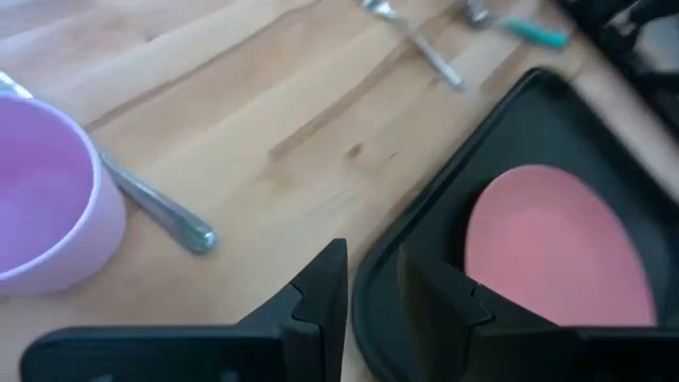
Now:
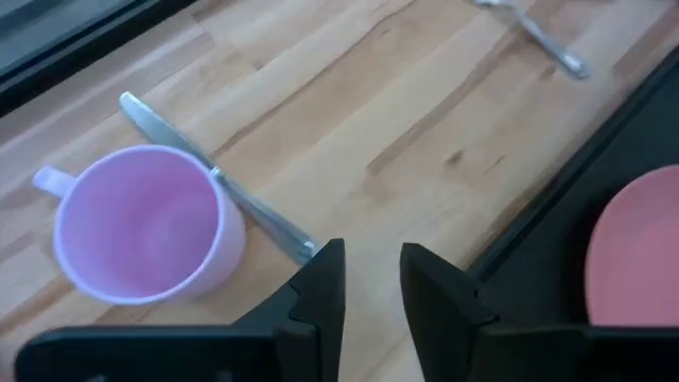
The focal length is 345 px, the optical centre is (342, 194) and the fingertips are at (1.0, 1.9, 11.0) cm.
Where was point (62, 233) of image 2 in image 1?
out of view
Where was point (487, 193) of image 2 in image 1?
[383, 185]
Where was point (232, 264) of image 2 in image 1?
[106, 254]
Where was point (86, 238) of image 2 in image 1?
out of view
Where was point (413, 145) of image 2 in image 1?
[315, 135]
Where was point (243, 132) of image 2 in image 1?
[125, 107]
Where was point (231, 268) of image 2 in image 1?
[104, 259]
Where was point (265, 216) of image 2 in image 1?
[153, 201]
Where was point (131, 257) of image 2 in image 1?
out of view
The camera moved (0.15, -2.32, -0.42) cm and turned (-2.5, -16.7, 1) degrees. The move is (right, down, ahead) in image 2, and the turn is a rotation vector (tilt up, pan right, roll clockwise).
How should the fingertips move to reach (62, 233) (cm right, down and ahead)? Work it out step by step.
Same point in image 1: out of view, so can't triangulate
Depth ≈ 17.6 cm
Right of the camera ≈ -14.5 cm
Down from the camera ≈ 2.1 cm
From the fingertips = (right, down, depth) − fingertips = (-14.5, 2.1, 17.6) − (1.0, 1.9, 11.0) = (-15.5, 0.2, 6.6) cm
Would closing now pinch that exact spot? no
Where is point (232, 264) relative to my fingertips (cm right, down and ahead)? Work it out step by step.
Same point in image 1: (106, 254)
Lens distortion: small
With the camera's turn undone = (106, 254) rotated by (2.5, 16.7, -1) degrees = (234, 234)
Shift in y = 234 − 264 = -30 px
Pixels from centre = 234 − 194 = 40 px
Depth = (focal length × move down − pixels from centre × move ahead) / shift = (345 × (-2.32) − 40 × (-0.42)) / (-30) = (-800.4 − (-16.8)) / (-30) = -783.6 / (-30) = 26.1 cm
Right of the camera = (x − centre x) × depth / focal length = (232 − 342) × 26.1 / 345 = -8.3 cm
Down from the camera = (y − centre y) × depth / focal length = (264 − 194) × 26.1 / 345 = 5.3 cm
From the fingertips = (right, down, depth) − fingertips = (-8.3, 5.3, 26.1) − (1.0, 1.9, 11.0) = (-9.3, 3.4, 15.1) cm
Would closing now pinch that exact spot? no
